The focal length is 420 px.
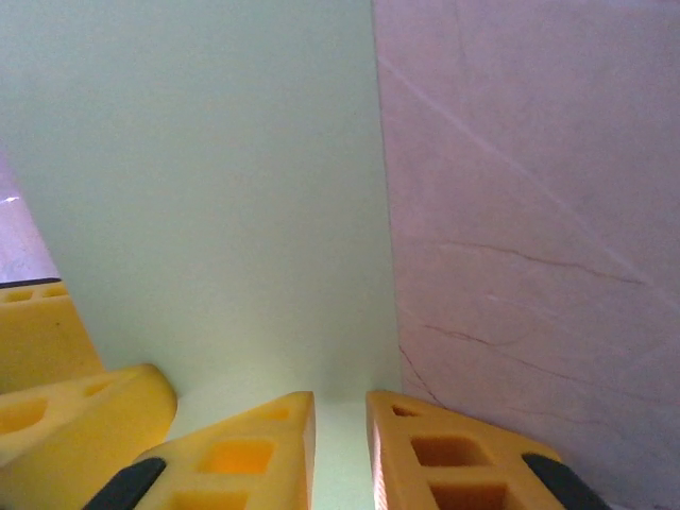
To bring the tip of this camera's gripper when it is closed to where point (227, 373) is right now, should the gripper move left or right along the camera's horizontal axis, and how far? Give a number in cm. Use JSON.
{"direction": "left", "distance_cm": 2.8}

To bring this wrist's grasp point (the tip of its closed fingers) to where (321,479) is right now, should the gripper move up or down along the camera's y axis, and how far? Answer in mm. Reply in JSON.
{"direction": "down", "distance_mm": 25}

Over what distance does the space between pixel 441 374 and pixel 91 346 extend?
0.10 meters

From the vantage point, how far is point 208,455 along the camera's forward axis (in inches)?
2.64

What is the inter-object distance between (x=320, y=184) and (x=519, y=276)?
0.04m

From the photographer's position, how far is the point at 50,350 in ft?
0.37

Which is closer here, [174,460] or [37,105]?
[174,460]

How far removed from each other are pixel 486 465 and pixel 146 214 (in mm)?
79

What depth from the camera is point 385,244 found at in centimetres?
7.0

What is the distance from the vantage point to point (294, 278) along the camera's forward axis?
0.275ft

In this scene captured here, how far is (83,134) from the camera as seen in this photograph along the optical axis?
0.09 meters

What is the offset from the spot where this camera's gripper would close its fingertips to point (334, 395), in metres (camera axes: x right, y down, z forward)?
(-0.002, -0.003, 0.003)

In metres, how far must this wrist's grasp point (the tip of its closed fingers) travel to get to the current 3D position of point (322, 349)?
0.02

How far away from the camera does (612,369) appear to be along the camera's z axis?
0.05 meters

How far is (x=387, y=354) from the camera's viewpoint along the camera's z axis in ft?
0.27

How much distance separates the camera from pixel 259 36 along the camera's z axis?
6.4 cm

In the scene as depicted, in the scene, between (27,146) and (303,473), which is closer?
(303,473)

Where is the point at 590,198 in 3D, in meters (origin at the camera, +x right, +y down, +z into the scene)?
(0.029, -0.007, 0.047)

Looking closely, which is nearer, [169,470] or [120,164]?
[169,470]

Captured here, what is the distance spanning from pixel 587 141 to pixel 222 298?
7.4cm

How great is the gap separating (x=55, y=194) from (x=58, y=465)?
2.24 inches

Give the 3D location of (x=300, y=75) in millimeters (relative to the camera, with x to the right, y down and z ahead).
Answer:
(-5, -28, 65)

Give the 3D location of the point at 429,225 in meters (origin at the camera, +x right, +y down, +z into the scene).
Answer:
(0.014, -0.005, 0.062)

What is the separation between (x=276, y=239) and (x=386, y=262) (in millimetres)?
23

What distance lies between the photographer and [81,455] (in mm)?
77
